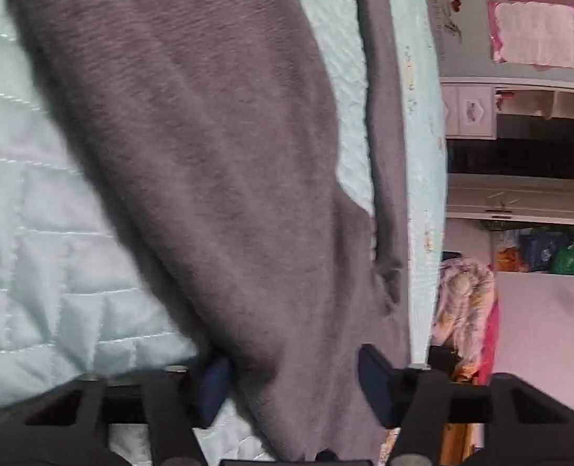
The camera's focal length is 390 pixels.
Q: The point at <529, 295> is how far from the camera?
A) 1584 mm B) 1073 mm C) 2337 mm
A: C)
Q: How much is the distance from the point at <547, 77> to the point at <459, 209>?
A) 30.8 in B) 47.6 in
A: B)
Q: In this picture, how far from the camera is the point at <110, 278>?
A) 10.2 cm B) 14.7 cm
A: A)
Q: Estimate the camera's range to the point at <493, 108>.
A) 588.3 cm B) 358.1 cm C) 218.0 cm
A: C)
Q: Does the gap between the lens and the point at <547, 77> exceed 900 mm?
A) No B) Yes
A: B)
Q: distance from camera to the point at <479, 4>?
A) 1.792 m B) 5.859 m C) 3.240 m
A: A)
